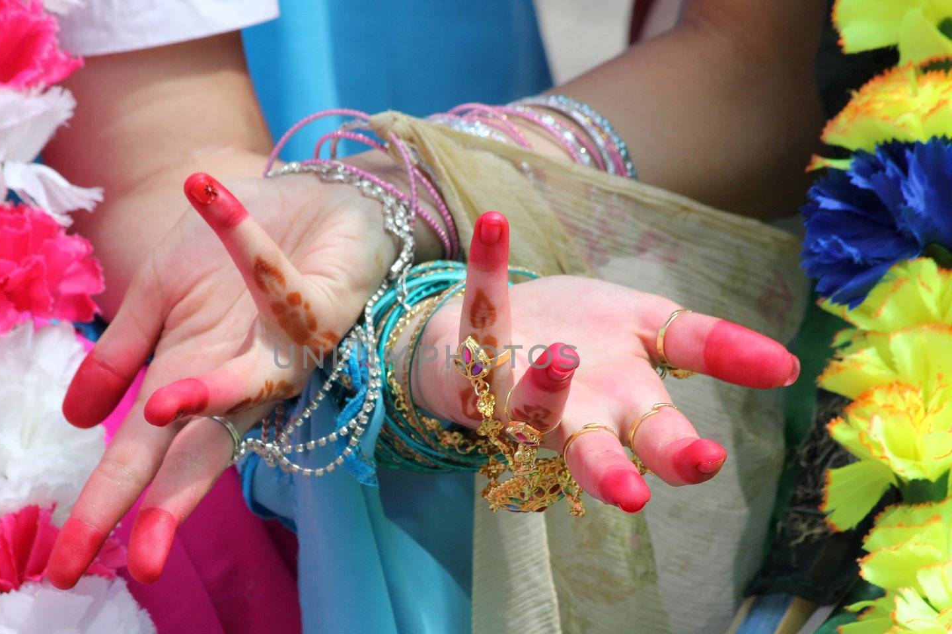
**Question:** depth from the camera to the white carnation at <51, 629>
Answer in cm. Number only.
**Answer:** 49.1

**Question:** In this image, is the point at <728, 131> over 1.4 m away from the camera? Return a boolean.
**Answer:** False

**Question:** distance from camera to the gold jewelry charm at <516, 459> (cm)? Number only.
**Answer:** 42.6

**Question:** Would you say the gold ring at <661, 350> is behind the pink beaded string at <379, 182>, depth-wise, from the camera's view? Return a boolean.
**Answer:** False

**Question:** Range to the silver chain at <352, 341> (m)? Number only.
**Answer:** 0.489

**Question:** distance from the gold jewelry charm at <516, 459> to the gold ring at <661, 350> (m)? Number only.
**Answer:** 0.052

